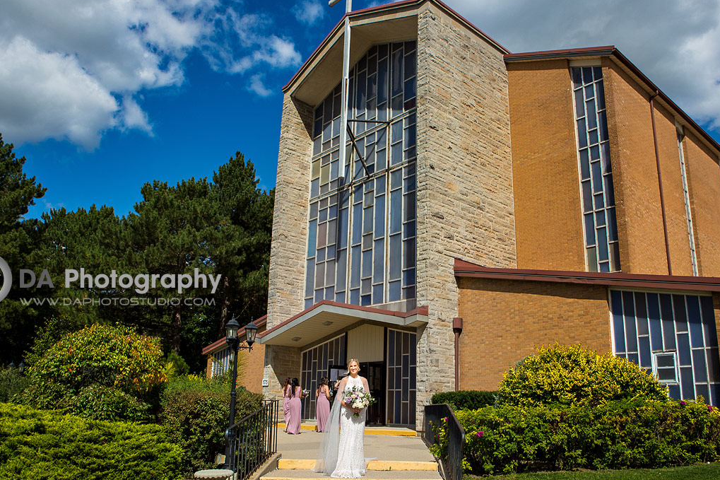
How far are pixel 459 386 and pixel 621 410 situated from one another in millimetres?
5797

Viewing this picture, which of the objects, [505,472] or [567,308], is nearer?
[505,472]

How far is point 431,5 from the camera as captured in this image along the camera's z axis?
60.1 feet

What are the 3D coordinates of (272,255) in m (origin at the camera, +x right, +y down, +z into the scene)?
(-3.44, 0.62, 21.53)

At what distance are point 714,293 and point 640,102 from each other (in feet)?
34.7

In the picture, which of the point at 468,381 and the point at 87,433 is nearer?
the point at 87,433

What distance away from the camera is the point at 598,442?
9.29 m

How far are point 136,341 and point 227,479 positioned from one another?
762 cm

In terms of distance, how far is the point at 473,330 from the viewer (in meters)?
15.2

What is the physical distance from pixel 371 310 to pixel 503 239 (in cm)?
536

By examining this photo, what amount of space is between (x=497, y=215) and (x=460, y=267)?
3.44m

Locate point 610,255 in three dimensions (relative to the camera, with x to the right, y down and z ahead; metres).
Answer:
(7.66, 0.48, 16.65)

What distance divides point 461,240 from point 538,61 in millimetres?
7971

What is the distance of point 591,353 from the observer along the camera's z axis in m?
12.1

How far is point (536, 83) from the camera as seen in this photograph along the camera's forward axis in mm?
19947

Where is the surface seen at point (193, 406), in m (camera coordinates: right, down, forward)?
(-3.17, 3.19, 10.37)

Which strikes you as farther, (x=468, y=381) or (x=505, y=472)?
(x=468, y=381)

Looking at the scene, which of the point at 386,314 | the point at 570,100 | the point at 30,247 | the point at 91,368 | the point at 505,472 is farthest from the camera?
the point at 30,247

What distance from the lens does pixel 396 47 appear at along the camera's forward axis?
20590 millimetres

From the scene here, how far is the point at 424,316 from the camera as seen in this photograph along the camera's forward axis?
1503cm

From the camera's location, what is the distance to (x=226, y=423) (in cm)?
1048

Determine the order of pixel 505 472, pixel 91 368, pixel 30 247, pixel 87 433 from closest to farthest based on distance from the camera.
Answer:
pixel 87 433 → pixel 505 472 → pixel 91 368 → pixel 30 247

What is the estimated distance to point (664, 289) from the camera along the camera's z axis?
39.9 ft
